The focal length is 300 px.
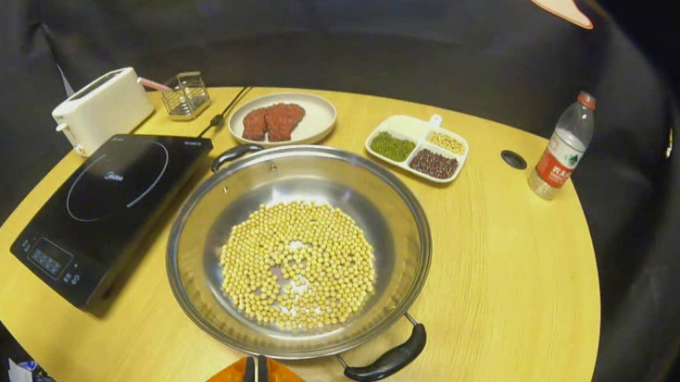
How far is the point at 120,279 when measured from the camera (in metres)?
0.290

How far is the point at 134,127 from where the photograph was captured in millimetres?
578

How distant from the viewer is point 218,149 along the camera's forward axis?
513 millimetres

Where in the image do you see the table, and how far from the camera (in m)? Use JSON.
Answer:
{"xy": [497, 268], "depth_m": 0.335}

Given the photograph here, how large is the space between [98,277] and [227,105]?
515 millimetres

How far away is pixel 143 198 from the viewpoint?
34.2 centimetres

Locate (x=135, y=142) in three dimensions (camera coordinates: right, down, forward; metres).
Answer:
(-0.360, -0.117, 0.445)

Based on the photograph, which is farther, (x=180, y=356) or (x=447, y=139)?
(x=447, y=139)

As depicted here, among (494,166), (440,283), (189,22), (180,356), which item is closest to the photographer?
(180,356)

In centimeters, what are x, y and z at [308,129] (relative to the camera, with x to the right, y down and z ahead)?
(-5.2, -13.1, 54.1)

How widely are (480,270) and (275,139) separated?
1.274ft

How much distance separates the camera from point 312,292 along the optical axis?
11.65 inches

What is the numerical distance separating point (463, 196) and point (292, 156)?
10.16 inches

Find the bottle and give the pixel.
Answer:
[560,146]

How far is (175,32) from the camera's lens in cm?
59.8

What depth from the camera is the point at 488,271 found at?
0.332 meters

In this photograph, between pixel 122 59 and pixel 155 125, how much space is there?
0.364m

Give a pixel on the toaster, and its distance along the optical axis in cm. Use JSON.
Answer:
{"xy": [98, 108], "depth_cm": 46.0}

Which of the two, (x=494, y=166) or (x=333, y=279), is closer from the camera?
(x=333, y=279)

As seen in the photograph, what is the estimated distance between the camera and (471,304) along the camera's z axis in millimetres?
300

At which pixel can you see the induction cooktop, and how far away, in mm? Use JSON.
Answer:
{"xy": [107, 208], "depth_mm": 324}
